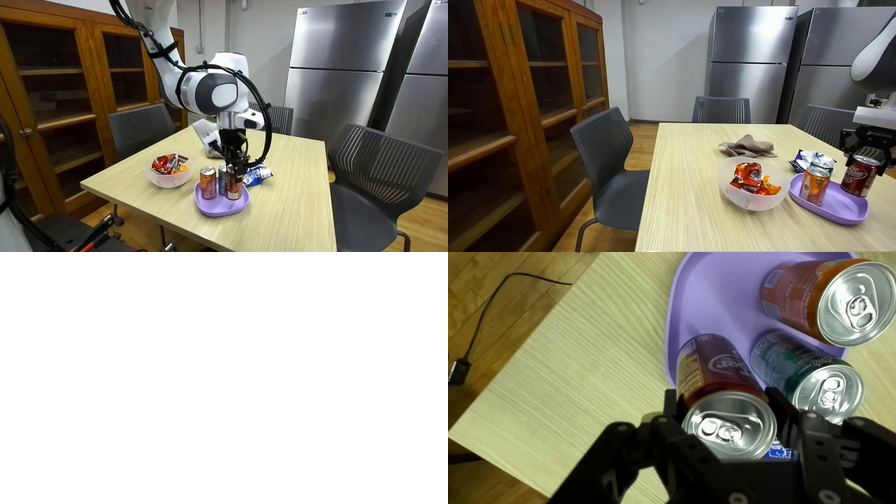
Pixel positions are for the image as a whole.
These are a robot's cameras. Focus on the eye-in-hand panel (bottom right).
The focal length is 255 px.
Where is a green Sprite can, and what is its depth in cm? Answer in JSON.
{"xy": [780, 357], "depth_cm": 22.0}
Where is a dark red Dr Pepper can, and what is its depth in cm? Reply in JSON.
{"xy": [718, 367], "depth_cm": 15.8}
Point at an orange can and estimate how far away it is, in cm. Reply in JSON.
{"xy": [792, 297], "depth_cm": 19.3}
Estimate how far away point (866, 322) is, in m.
0.17
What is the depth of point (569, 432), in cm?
32.6
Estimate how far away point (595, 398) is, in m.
0.31
